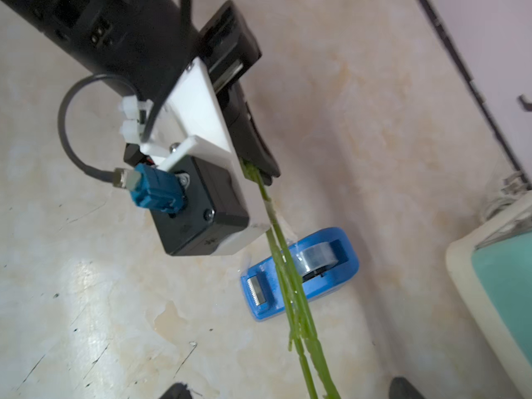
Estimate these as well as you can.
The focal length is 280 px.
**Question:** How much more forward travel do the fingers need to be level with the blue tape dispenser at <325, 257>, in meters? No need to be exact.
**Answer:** 0.17 meters

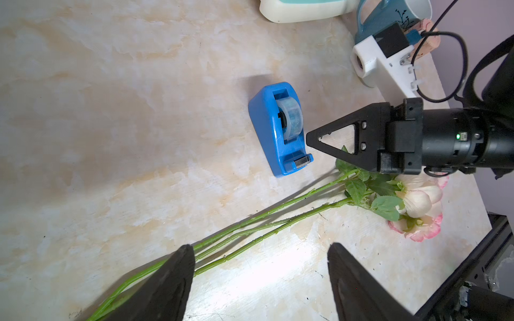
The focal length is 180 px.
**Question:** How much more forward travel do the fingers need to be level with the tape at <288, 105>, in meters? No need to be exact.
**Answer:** 0.16 meters

